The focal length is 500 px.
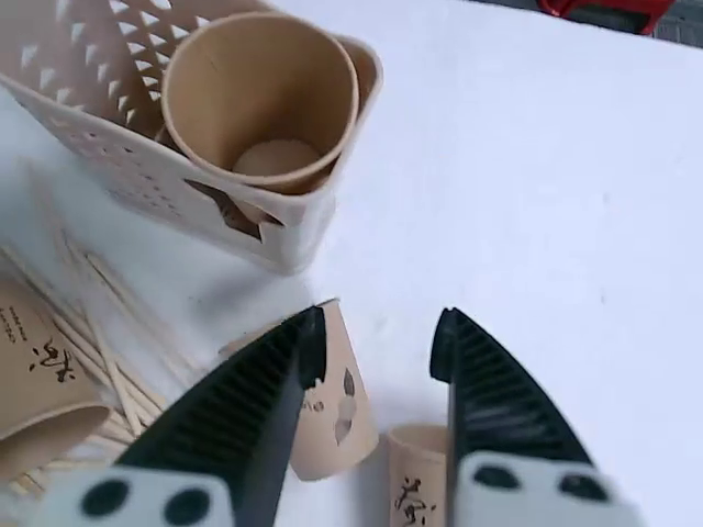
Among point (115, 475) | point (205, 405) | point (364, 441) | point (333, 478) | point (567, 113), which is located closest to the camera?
point (115, 475)

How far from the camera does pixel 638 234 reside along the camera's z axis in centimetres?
37.1

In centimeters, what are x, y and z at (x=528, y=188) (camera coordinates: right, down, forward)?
(13.5, -5.0, 36.8)

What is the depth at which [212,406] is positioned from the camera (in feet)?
0.32

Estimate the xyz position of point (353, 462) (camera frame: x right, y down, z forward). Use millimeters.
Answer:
(4, 106, 256)

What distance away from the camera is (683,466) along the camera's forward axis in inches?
13.41

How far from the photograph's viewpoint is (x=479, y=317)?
0.34 m

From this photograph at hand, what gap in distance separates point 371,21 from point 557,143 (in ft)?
0.55

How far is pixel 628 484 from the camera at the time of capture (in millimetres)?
334

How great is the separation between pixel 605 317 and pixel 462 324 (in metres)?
0.28

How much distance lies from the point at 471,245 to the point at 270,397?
0.28m

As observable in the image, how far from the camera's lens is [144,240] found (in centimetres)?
32.7

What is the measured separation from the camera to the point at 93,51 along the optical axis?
24.4cm

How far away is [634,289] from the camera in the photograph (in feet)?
1.19

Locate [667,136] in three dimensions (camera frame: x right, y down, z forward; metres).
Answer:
(0.252, -0.094, 0.391)

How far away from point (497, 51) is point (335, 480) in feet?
1.09

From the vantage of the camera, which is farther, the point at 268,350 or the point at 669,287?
the point at 669,287

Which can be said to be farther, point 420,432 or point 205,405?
point 420,432

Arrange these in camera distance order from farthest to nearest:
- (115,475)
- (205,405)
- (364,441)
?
(364,441), (205,405), (115,475)

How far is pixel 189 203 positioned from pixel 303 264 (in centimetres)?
9.2

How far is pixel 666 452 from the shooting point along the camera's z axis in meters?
0.34

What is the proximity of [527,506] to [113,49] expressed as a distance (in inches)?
10.61
